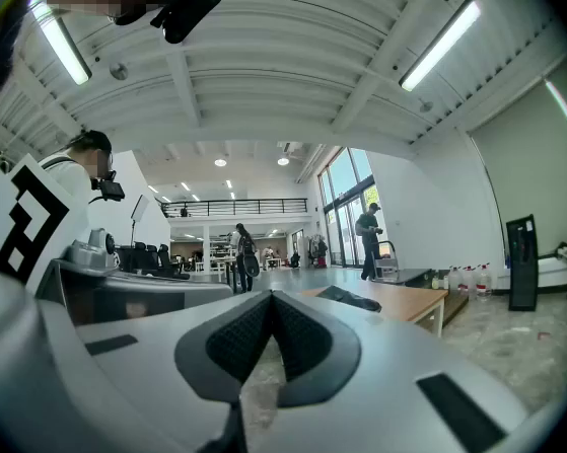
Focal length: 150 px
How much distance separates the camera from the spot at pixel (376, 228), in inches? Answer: 120.0 in
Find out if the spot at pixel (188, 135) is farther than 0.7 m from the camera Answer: yep
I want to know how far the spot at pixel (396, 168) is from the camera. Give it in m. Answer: 3.033 m
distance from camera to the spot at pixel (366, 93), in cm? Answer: 128.1 cm
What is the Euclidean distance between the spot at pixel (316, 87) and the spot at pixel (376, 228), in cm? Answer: 283.8 cm
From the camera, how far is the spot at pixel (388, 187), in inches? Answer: 131.0 in
